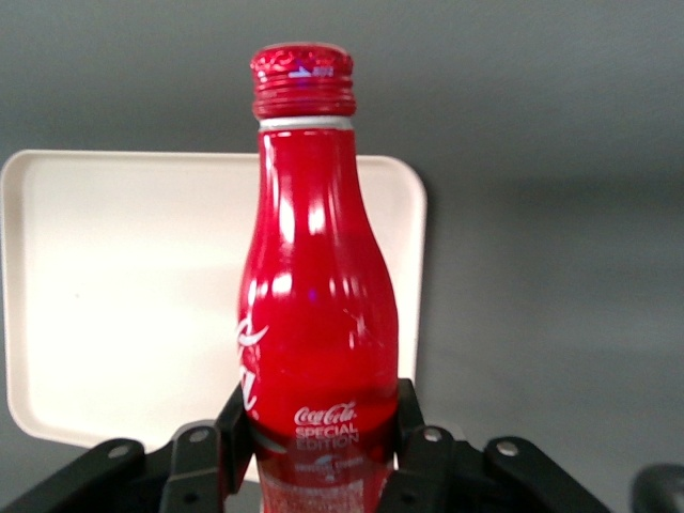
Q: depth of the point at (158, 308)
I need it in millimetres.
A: approximately 355 mm
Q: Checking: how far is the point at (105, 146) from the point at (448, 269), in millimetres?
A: approximately 308 mm
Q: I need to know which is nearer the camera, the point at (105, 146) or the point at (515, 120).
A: the point at (515, 120)
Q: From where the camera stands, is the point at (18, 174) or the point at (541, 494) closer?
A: the point at (541, 494)
